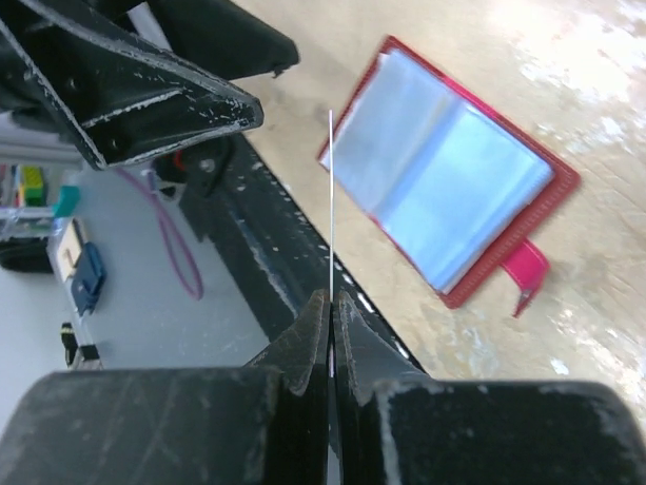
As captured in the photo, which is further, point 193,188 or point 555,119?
point 193,188

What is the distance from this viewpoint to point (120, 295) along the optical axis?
619 millimetres

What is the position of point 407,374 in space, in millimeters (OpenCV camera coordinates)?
(15, 24, 74)

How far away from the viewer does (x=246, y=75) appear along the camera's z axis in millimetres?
249

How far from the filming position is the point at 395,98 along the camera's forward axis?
0.887ft

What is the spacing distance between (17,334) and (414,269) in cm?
271.3

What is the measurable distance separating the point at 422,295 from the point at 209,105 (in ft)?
0.567

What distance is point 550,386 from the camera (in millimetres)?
32

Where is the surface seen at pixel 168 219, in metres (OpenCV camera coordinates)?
(-0.186, -0.027, 0.503)

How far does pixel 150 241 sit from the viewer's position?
1.777 feet

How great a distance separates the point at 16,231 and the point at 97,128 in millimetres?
747

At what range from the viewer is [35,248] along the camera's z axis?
8.087 feet

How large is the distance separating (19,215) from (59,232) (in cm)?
6.9

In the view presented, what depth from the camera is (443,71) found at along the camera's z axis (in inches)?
9.97

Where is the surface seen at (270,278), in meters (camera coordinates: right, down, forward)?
(-0.047, 0.032, 0.371)

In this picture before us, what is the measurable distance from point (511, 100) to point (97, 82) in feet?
0.680

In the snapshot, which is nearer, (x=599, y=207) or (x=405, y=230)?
(x=599, y=207)

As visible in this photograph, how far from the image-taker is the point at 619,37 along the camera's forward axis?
0.623 ft

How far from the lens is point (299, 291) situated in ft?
1.142

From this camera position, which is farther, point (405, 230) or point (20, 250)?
point (20, 250)

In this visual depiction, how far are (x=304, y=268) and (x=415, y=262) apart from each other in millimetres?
112

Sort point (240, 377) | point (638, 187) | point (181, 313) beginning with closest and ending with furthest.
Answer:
point (240, 377) → point (638, 187) → point (181, 313)

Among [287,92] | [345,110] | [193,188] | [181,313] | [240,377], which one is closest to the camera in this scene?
[240,377]
